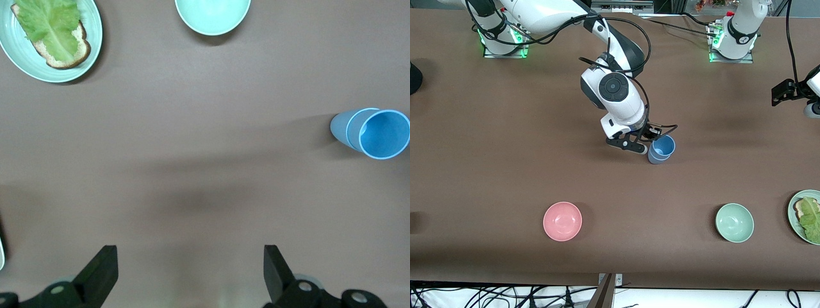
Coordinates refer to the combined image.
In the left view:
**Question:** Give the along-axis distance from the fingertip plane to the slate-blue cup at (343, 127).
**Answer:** roughly 0.314 meters

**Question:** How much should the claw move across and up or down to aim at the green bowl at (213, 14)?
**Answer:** right by 0.021 meters / up by 0.303 meters

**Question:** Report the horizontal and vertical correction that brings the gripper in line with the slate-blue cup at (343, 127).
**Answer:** right by 0.268 meters / up by 0.091 meters

